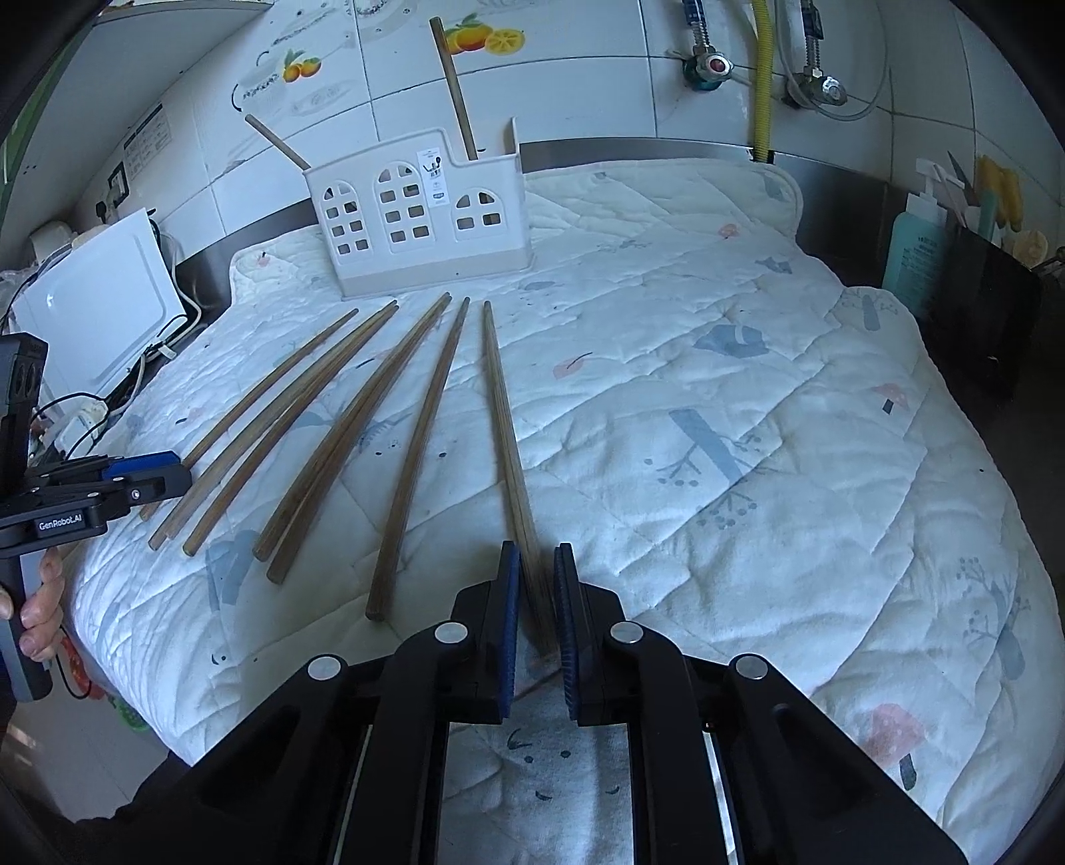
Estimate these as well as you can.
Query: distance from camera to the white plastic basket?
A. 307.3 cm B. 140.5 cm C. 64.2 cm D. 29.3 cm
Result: D
